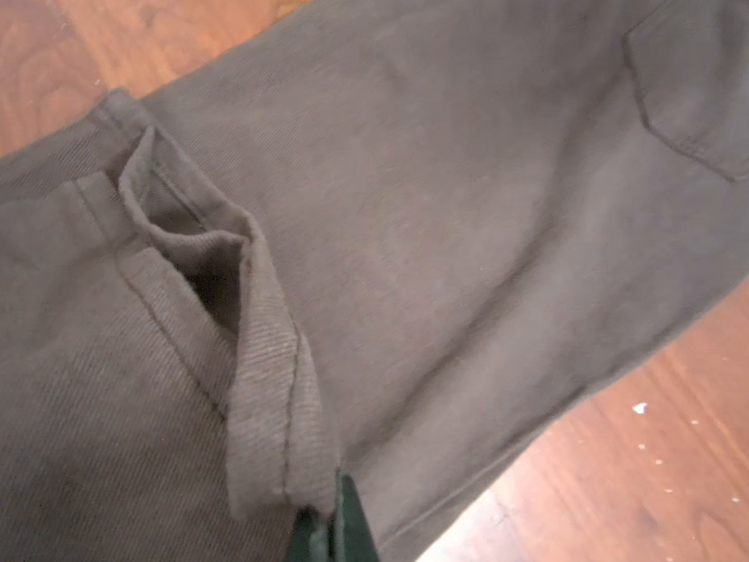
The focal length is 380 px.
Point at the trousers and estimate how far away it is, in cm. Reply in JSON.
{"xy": [327, 259], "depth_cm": 19.2}
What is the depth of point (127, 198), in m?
0.18
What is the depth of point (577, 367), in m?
0.20
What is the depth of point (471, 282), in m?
0.20
